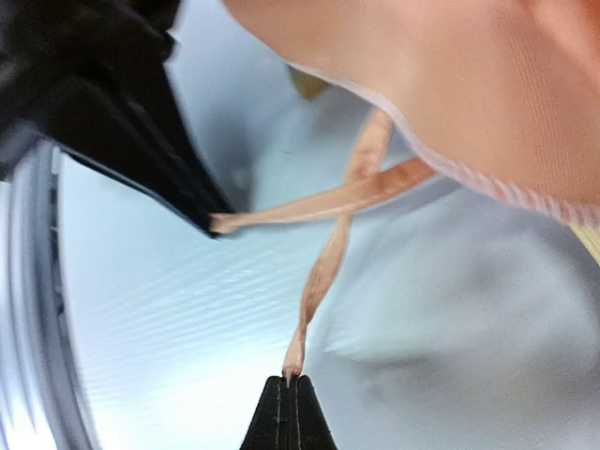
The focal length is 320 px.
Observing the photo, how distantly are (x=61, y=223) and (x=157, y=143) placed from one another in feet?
0.402

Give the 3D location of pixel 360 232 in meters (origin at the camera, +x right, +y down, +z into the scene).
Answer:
(0.026, 0.002, 0.125)

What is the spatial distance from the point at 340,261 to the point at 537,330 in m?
0.087

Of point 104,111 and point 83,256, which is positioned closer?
point 104,111

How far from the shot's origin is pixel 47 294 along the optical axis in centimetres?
15.1

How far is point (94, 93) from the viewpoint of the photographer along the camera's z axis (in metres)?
0.078

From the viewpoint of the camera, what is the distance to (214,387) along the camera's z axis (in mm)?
120

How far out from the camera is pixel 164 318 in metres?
0.133

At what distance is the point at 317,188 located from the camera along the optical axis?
13.3 cm

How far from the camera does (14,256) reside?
0.511 ft

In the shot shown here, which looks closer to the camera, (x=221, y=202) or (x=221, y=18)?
(x=221, y=202)

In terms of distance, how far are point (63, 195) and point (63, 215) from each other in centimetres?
1.5

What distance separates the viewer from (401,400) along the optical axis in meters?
0.103

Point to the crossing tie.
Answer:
(320, 273)

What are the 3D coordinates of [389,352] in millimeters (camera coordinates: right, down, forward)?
(36, 47, 110)

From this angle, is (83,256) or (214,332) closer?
(214,332)

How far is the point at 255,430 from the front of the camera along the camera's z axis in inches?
2.53

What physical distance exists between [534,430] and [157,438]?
16.3cm
